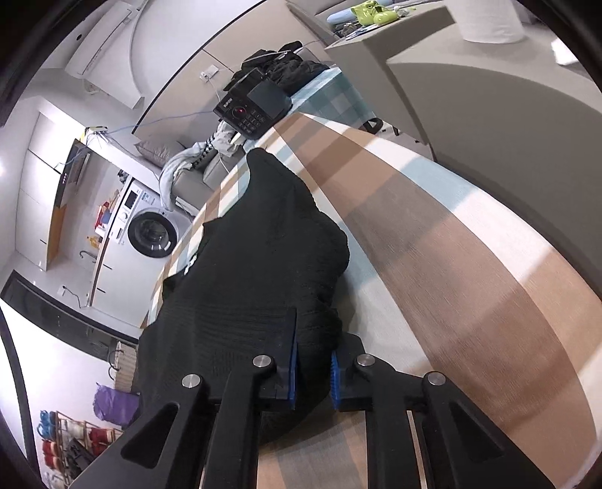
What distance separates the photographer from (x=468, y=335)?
3.76 inches

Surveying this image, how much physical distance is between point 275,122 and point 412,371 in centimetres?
105.9

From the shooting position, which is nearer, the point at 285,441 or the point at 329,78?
the point at 285,441

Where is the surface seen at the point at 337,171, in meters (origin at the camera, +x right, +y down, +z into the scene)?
(0.041, -0.086, 0.257)

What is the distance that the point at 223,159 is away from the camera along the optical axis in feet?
5.348

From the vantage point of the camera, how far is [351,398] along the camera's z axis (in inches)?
2.55

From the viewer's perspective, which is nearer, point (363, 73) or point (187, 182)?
point (363, 73)

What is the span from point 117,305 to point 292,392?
3467 mm

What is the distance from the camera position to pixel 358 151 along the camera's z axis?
0.247 meters

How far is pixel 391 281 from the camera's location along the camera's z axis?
0.148m

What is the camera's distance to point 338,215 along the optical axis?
0.219m

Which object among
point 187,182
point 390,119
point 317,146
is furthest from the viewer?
point 187,182

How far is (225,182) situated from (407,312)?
58.1 centimetres

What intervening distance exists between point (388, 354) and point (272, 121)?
1.036 metres

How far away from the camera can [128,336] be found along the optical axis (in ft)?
8.016

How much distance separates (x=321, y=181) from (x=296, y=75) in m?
1.199

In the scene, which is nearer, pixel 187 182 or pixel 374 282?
pixel 374 282

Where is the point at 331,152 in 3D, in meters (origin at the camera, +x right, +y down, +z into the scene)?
(0.039, -0.124, 0.289)

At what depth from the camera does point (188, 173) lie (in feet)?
5.370

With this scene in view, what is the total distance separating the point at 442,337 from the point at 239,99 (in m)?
1.067

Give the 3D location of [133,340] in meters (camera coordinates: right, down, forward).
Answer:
(-2.464, 1.347, 2.480)

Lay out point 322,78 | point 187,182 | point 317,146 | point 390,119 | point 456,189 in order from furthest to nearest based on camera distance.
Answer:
1. point 187,182
2. point 322,78
3. point 390,119
4. point 317,146
5. point 456,189

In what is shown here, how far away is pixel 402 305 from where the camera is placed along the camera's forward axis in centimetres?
13.4
